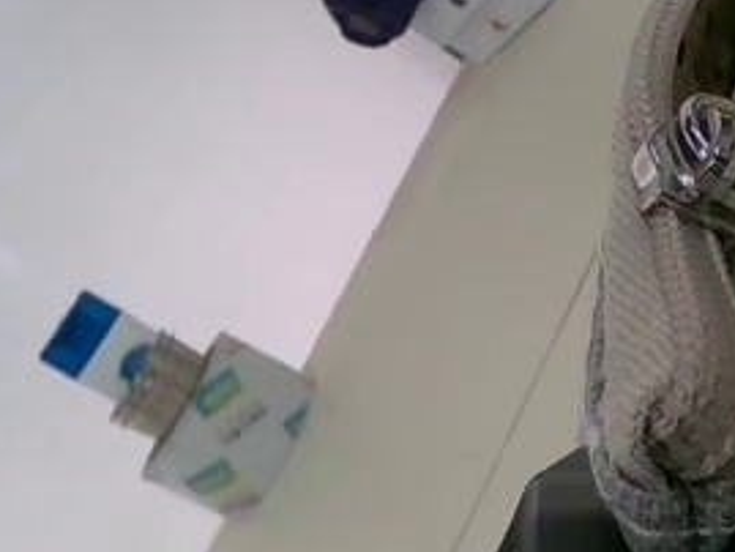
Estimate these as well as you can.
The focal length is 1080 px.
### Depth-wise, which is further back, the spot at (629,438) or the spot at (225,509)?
the spot at (225,509)

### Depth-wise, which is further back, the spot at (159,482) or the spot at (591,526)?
the spot at (159,482)

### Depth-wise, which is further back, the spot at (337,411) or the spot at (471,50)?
the spot at (471,50)

